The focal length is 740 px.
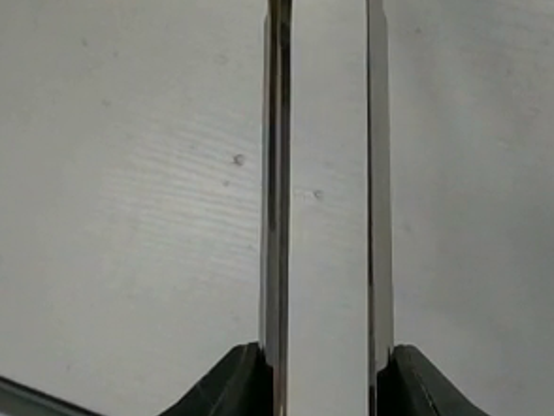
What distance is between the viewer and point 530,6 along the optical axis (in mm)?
221

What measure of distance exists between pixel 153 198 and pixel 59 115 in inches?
2.00

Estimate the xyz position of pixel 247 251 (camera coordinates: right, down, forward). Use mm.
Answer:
(-10, 16, 268)

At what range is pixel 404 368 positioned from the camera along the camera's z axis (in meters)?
0.125

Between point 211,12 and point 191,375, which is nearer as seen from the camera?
point 211,12

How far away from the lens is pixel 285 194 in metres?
0.259

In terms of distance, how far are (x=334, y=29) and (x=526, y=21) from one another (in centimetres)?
6.1

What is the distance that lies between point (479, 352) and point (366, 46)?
0.351 ft

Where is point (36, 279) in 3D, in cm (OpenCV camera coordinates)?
(-9.7, 2.9, 30.7)

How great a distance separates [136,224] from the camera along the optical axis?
0.285 metres

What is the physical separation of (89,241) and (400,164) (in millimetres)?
127

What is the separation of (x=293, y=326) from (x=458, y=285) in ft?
0.202

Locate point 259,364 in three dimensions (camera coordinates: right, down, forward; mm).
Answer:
(-3, 27, 130)

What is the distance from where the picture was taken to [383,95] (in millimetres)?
241

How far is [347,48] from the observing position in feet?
0.803

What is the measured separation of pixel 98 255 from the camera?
293 mm

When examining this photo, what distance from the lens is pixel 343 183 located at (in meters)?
0.251

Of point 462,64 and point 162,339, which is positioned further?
point 162,339

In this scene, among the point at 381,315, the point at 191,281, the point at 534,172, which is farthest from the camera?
the point at 191,281

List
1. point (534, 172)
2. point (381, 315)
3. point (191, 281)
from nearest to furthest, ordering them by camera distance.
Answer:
point (534, 172) → point (381, 315) → point (191, 281)

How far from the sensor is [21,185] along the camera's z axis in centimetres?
30.3

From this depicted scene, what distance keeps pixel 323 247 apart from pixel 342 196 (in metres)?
0.019

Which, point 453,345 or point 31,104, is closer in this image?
point 453,345
